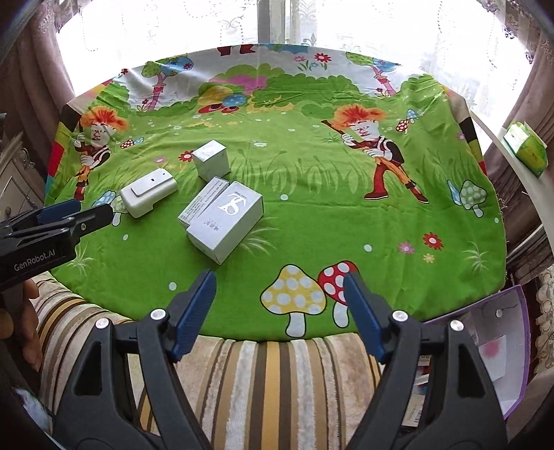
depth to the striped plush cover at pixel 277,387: 0.112 m
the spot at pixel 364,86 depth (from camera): 0.424 m
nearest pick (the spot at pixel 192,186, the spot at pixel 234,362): the spot at pixel 234,362
